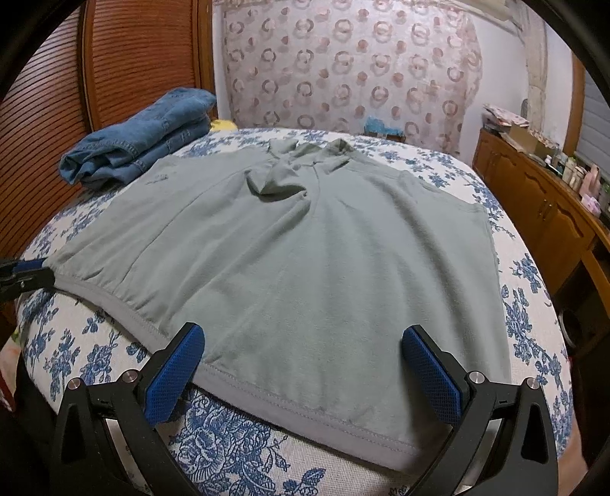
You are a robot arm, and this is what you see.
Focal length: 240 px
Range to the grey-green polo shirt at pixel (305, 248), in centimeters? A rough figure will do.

Roughly 16 centimeters

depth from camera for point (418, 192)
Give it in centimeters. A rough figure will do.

Roughly 23 centimeters

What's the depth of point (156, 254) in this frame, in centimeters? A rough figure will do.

Roughly 16 centimeters

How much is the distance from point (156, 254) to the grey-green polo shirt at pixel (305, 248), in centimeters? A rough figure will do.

Roughly 11 centimeters

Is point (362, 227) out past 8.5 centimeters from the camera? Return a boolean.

True

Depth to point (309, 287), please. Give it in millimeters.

Roughly 139 millimeters

